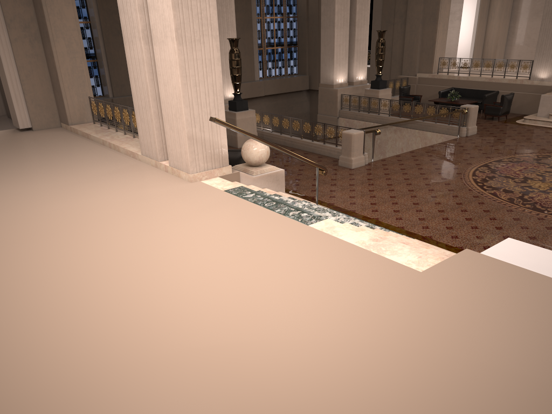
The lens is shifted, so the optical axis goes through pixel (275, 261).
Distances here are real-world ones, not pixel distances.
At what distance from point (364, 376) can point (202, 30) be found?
544 cm

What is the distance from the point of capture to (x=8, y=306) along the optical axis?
13.5 ft

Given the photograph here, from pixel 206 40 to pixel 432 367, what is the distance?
549cm

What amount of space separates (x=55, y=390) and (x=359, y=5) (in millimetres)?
17076

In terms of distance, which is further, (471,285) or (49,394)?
(471,285)

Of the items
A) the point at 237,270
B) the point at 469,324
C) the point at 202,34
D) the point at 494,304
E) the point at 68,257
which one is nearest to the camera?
the point at 469,324

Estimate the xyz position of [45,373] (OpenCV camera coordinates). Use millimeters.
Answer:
(-1601, 775, 3292)

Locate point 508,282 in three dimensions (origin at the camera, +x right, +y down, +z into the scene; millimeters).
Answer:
(2064, 183, 4213)

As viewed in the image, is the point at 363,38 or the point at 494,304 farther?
the point at 363,38

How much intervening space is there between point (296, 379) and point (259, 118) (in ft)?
39.7

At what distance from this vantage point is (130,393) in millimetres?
3084

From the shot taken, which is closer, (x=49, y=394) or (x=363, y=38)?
(x=49, y=394)

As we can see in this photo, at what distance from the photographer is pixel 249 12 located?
2129 cm

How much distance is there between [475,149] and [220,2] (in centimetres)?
806

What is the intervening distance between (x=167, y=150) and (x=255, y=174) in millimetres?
1491

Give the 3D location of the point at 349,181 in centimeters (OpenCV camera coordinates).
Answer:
(157, -171, 1021)

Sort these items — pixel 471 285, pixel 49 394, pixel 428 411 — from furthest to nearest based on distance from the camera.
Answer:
pixel 471 285 → pixel 49 394 → pixel 428 411

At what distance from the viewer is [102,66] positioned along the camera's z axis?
60.3 ft

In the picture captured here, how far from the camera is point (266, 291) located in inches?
165

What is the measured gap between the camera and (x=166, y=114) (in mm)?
7187

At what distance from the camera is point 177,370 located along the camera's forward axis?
3279 mm

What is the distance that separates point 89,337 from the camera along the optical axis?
3.66m

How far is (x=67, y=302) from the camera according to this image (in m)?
4.14
